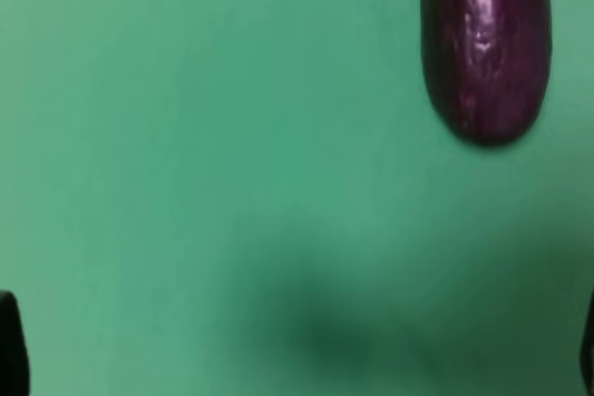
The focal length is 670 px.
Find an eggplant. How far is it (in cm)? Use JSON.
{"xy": [486, 9], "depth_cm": 24.2}
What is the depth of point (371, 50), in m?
0.269
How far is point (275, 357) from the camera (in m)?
0.285
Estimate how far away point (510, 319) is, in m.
0.290
